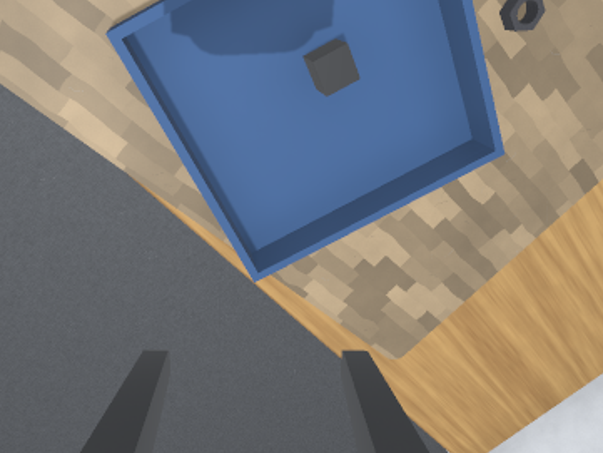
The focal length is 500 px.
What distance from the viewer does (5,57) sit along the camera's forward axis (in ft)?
1.064

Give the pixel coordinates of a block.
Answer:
(331, 67)

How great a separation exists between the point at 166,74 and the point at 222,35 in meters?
0.048

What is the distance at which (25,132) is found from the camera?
120.8 cm

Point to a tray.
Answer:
(273, 106)

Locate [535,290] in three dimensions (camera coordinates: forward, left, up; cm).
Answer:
(55.4, -24.7, -6.8)

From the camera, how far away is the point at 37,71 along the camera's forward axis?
0.333m

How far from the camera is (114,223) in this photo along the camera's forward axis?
1.372m

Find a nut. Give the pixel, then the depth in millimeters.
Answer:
(530, 15), 405 millimeters

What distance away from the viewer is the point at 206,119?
376 millimetres

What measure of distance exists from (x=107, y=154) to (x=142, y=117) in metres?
0.039

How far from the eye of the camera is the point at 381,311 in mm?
511

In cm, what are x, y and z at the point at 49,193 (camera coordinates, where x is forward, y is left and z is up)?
(128.7, 67.3, 8.9)

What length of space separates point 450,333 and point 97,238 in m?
1.111

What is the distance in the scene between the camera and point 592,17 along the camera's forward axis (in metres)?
0.428

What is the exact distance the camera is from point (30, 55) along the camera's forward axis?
0.328 m
